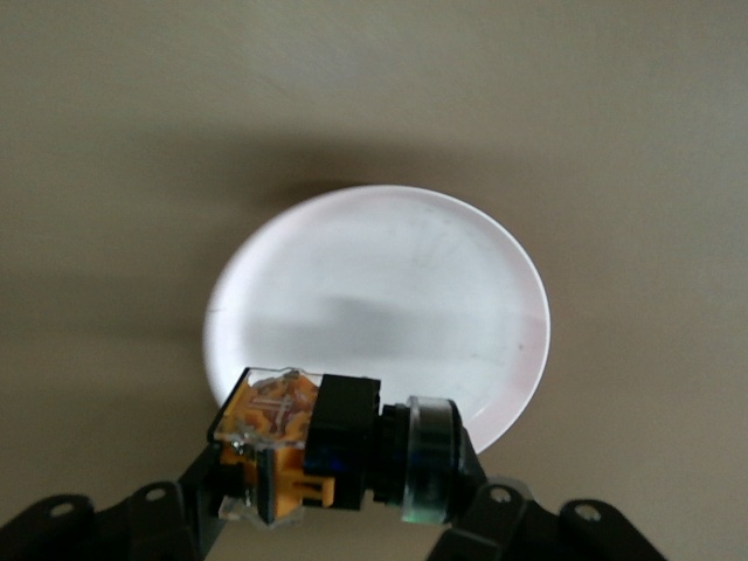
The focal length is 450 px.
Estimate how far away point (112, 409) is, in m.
0.272
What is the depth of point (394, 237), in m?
0.239
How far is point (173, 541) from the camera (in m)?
0.090
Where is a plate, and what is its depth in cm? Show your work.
Location: (399, 285)
Endpoints: (220, 277), (549, 337)
Span in the image = √((549 - 220)² + (337 - 277)²) = 334 px
Real span ≈ 17.8 cm
Distance from the camera = focal length · real span / span in the image = 450 · 17.8 / 334 = 24.0 cm
